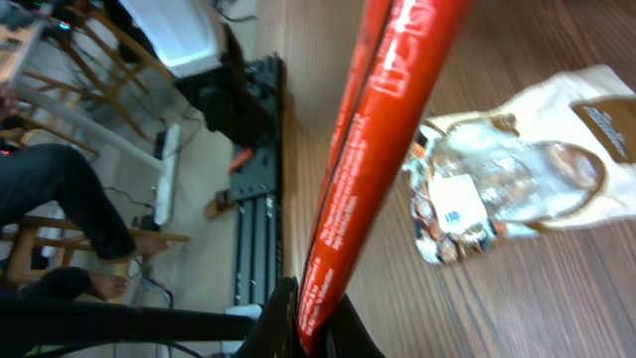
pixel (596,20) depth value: 1.1 ft
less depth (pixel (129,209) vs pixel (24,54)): Pixel (24,54)
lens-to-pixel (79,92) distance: 9.5 ft
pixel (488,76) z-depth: 1.2 ft
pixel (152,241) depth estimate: 5.7 ft
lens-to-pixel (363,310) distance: 1.0 ft
